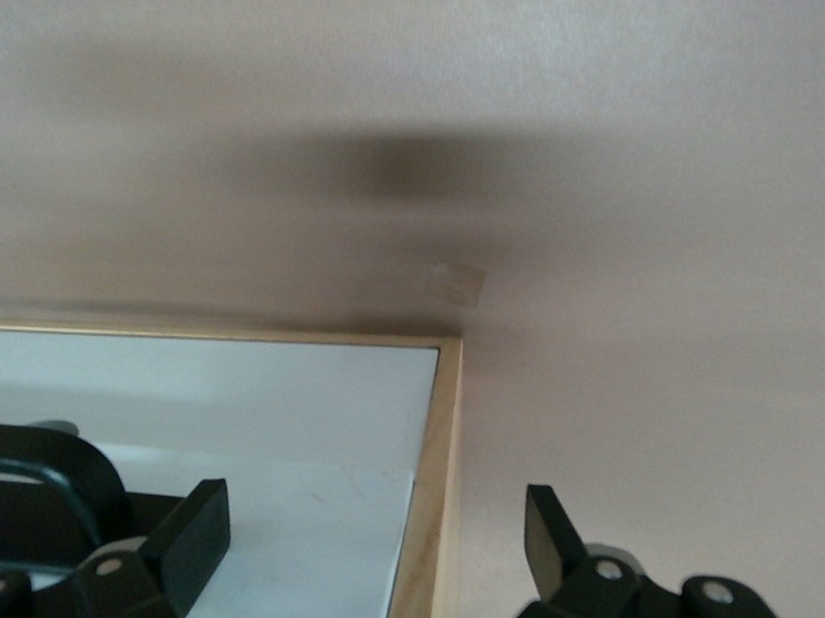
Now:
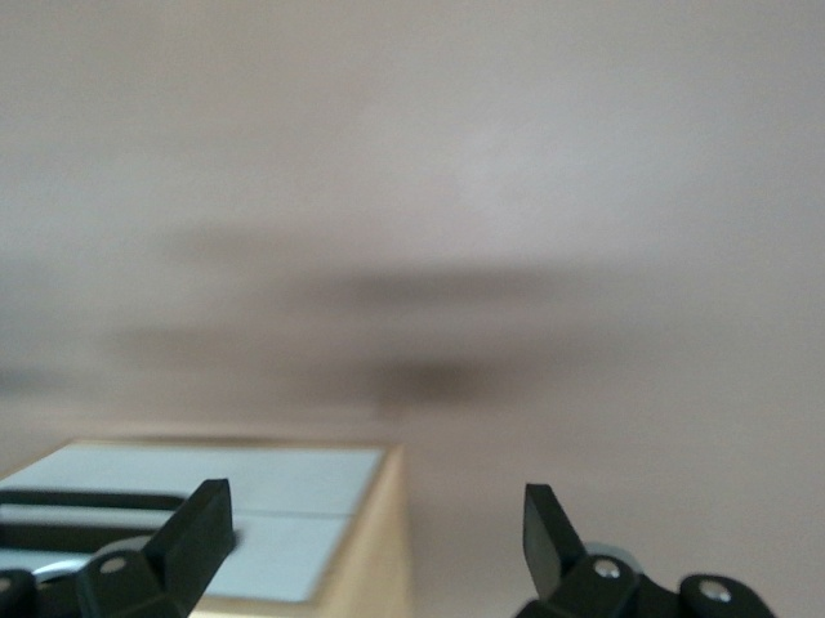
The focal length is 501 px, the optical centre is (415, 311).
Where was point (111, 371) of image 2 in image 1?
out of view
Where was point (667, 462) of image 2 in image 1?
out of view
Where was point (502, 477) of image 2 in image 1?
[627, 390]
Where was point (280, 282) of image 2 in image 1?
[260, 33]
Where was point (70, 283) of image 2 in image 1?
out of view
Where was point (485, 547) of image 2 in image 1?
[580, 485]
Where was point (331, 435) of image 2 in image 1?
[354, 320]
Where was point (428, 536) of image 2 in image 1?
[497, 468]
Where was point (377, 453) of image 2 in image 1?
[434, 352]
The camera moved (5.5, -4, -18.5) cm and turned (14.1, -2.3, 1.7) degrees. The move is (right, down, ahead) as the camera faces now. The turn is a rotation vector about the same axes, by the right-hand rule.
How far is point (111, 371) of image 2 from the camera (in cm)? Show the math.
Same point in image 1: out of view, so can't triangulate
Depth ≈ 47.9 cm
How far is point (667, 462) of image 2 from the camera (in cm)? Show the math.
Same point in image 1: out of view, so can't triangulate
Depth ≈ 41.3 cm
